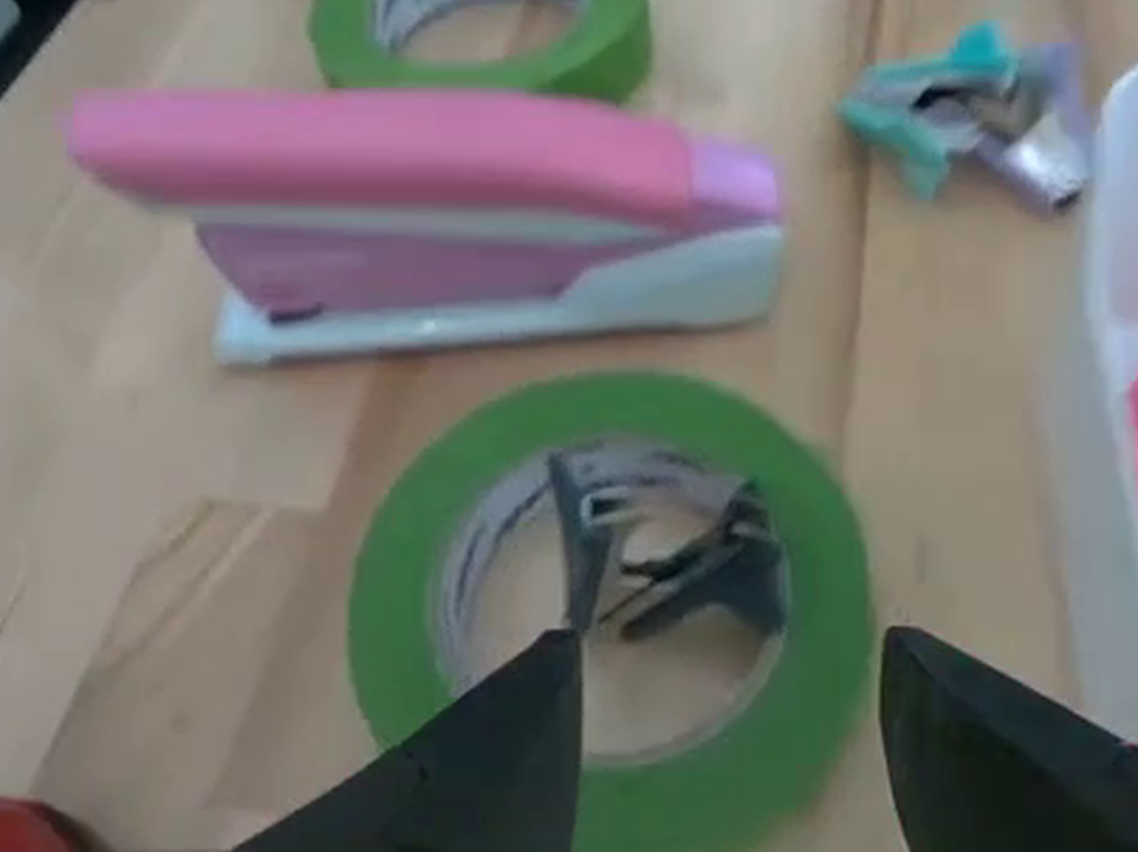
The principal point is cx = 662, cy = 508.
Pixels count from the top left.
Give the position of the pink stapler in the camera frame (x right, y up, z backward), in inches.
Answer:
-2.3, 2.9, -9.1
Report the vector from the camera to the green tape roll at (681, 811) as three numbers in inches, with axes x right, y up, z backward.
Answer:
0.2, -2.4, -7.2
